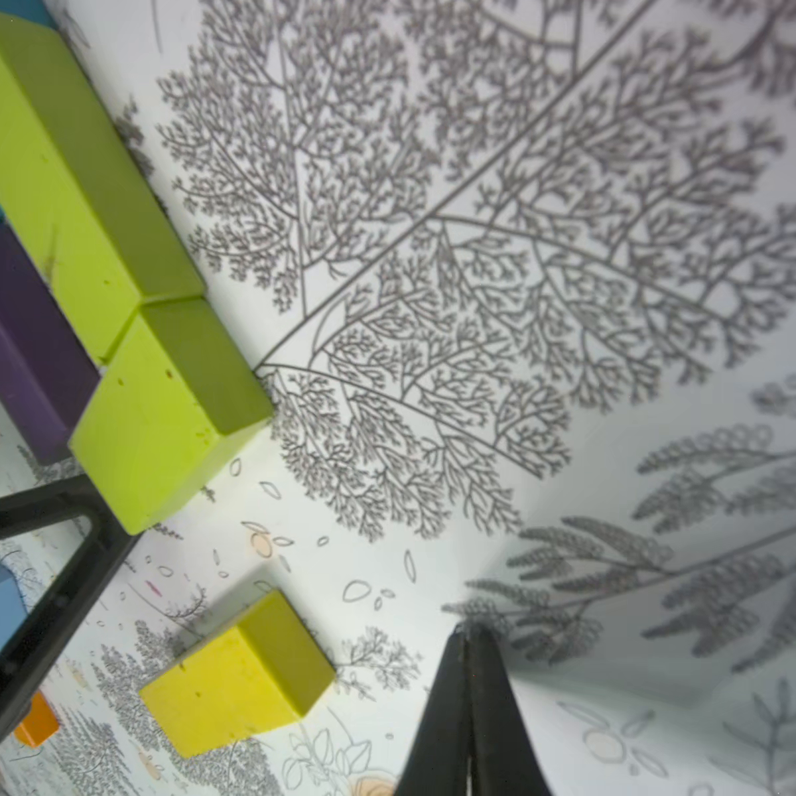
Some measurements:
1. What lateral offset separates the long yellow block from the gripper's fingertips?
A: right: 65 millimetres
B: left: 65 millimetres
B
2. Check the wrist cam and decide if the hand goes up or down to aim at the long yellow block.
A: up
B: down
B
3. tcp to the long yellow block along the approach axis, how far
15 millimetres
